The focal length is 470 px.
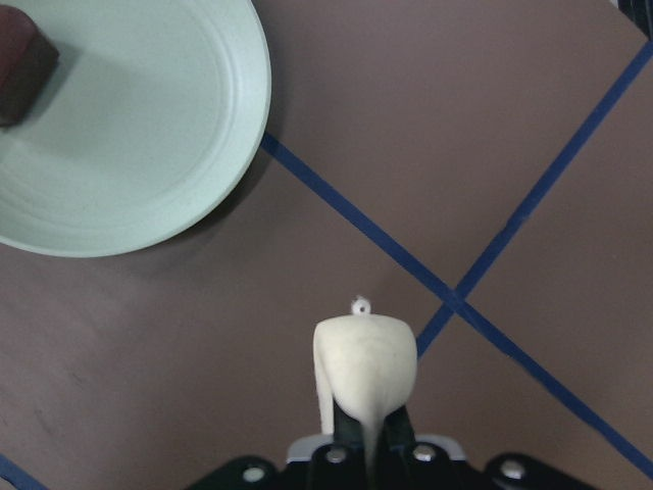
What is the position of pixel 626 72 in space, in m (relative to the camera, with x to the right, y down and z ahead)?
(0.207, -0.120, 0.328)

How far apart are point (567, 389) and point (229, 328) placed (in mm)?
224

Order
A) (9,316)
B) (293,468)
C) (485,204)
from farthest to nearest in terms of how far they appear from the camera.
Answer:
(485,204)
(9,316)
(293,468)

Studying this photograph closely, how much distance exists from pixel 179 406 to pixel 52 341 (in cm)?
8.0

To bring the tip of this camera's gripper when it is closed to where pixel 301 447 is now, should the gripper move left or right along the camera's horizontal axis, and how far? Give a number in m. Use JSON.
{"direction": "left", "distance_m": 0.019}

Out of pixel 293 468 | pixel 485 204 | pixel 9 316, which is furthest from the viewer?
pixel 485 204

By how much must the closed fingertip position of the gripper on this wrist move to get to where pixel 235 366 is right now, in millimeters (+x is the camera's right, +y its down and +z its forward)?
(-69, 15, 120)

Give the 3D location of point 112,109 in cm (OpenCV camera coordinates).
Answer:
(-12.7, -7.8, 27.5)

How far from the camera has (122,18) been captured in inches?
10.90

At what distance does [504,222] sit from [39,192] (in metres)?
0.283

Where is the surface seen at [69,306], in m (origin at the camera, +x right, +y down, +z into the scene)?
(-0.149, 0.036, 0.269)

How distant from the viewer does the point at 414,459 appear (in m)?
0.111

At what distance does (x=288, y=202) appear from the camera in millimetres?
289

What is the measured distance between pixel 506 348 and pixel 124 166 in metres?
0.261

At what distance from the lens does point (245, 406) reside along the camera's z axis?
280mm

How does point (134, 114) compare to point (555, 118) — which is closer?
point (134, 114)

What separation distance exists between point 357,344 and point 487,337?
18.3 centimetres

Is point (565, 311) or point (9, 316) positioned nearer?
point (9, 316)

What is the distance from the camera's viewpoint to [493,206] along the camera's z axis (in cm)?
30.9

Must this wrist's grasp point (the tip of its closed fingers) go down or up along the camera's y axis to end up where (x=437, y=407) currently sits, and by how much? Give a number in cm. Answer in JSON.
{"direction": "down", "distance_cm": 4.5}

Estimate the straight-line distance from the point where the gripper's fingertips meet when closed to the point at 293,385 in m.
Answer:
0.132

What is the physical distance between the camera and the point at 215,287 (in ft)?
0.921

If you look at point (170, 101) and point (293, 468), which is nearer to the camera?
point (293, 468)

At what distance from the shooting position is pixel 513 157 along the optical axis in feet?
1.026

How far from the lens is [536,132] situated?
31.6 cm

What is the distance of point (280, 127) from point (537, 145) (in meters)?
0.171

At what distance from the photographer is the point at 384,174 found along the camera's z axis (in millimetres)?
299
